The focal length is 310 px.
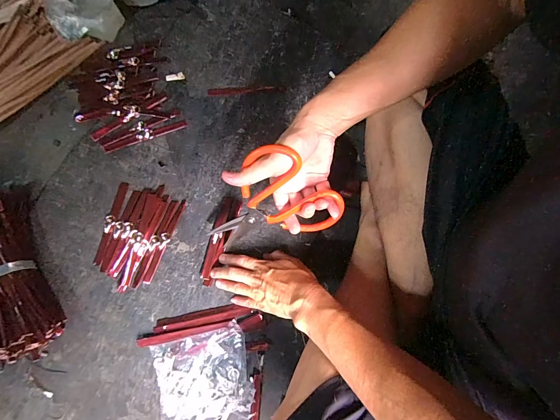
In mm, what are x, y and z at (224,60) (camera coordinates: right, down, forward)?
(-102, -274, 575)

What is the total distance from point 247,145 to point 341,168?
0.173 m

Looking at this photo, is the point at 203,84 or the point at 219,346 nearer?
the point at 219,346

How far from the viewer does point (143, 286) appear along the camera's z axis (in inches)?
19.30

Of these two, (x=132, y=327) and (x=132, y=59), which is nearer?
(x=132, y=327)

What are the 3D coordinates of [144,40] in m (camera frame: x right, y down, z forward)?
(-0.253, -0.316, 0.585)

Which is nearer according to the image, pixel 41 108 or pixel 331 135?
pixel 331 135

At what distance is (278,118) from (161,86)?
216 mm

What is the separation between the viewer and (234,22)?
0.587 meters

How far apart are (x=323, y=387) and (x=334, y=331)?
0.194ft

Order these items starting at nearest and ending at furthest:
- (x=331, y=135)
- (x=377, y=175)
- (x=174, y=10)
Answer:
(x=331, y=135)
(x=377, y=175)
(x=174, y=10)

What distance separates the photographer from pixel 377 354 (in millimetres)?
313

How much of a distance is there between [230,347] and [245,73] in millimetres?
469

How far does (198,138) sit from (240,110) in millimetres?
90

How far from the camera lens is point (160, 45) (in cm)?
57.6

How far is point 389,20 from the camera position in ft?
2.269

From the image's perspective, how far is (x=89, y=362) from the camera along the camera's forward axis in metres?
0.471

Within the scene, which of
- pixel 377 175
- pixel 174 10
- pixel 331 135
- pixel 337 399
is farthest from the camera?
pixel 174 10

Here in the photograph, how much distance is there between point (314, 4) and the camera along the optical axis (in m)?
0.655

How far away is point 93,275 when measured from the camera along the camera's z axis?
49.5 cm

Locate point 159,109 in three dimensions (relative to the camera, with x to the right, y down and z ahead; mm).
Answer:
(-210, -175, 549)

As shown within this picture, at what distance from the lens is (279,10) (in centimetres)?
59.6

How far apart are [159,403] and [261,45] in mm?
619
